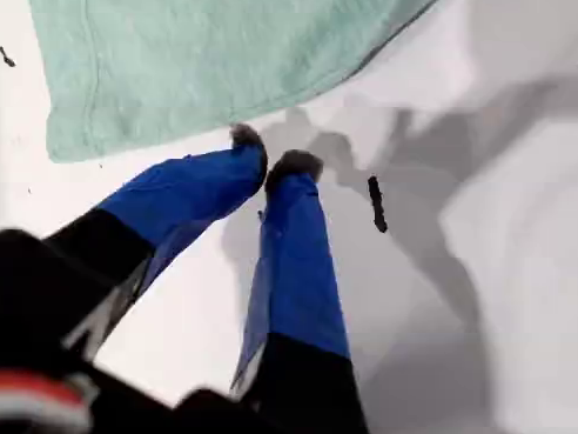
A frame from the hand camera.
distance from the table near [558, 292] to point [389, 393]? (in m)

0.065 m

Can you tell how far point [573, 331] is from the camera? (in m)

0.169 m

Checking: how far is point [20, 152] from my camera right now? (in m)

0.259 m

Estimate the true distance between point [83, 5] and point [370, 312]. (in m)

0.162 m

Tell me how far into the scene point [193, 142] sits, measured from the camera. (in m)

0.216 m

Any idea how far point [573, 331] is from point [193, 142]? (in m)

0.140 m

Estimate the distance from the camera to the table near [558, 292]. (in m)

0.169 m

How far is it from point [227, 254] over to point [20, 152]? (in m)

0.115 m

